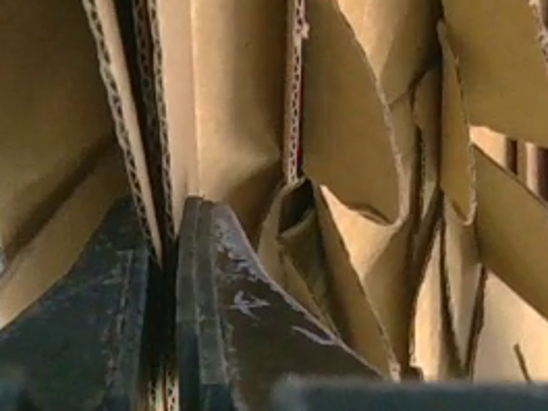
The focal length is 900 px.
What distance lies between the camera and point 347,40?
0.185 metres

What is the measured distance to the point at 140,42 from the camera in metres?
0.121

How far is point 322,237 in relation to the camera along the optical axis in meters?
0.214

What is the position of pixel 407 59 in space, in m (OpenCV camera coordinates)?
(0.035, -0.040, 0.241)

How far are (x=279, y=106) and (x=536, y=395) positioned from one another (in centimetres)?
15.1

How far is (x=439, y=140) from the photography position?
0.265m

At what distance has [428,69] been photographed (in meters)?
0.254

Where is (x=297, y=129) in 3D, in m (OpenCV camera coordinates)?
(0.005, -0.017, 0.192)

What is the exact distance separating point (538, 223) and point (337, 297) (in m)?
0.074

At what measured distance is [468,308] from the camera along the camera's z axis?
11.62 inches

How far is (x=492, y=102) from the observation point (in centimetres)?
25.0

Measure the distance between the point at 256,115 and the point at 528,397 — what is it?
14.5cm

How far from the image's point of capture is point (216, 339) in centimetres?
8.8

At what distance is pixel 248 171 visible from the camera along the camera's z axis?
180mm

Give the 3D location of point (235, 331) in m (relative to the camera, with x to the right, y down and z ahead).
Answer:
(-0.004, 0.012, 0.089)
